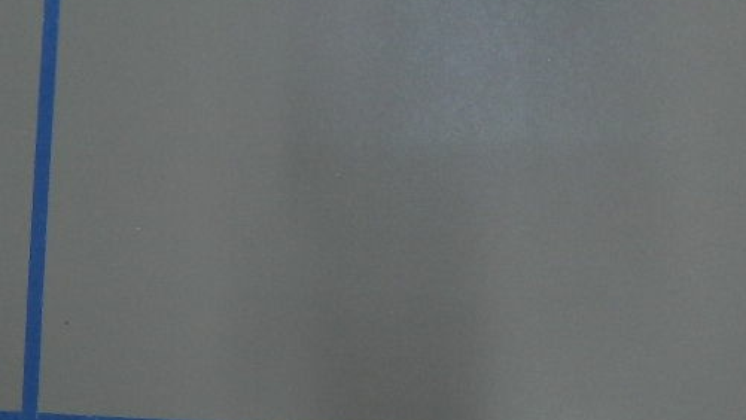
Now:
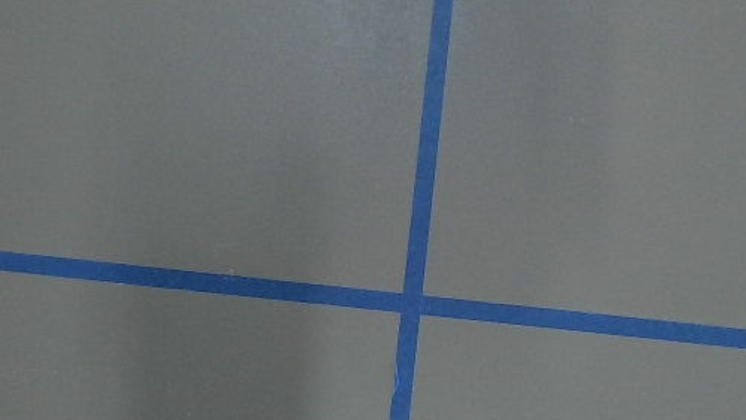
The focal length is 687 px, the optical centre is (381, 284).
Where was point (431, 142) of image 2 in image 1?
out of view
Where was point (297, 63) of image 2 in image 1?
[627, 221]
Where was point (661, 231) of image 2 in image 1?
out of view
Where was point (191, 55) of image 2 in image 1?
[519, 223]
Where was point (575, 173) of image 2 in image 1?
out of view
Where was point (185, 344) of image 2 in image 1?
out of view
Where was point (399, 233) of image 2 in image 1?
out of view
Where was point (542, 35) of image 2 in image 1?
out of view
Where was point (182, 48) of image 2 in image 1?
[509, 217]
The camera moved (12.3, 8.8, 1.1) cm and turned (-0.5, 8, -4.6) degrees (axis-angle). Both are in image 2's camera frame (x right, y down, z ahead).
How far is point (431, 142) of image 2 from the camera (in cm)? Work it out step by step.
Match in image 1: out of view, so can't triangulate
Estimated depth ≈ 35.8 cm
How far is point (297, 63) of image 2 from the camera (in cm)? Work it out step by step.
Match in image 1: (627, 221)
Lens distortion: small
Without the rotation = (627, 221) rotated by (0.5, -8, 4.6) degrees = (528, 233)
Disparity in x = 528 − 297 = 231 px
Pixels from centre = 528 − 381 = 147 px
Depth = (focal length × move right − pixels from centre × move ahead) ÷ disparity = (687 × 12.3 − 147 × 1.1) ÷ 231 = (8450.1 − 161.7) ÷ 231 = 8288.4 ÷ 231 = 35.9 cm
